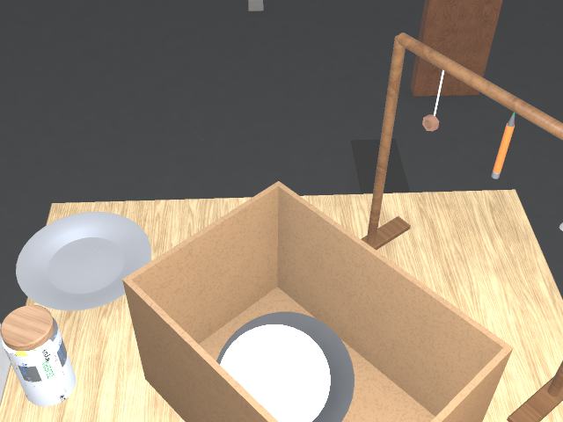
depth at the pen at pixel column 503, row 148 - 85 cm
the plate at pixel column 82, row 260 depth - 116 cm
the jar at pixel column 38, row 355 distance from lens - 88 cm
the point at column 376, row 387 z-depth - 99 cm
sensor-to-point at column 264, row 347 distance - 97 cm
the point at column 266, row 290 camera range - 110 cm
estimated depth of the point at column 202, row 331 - 103 cm
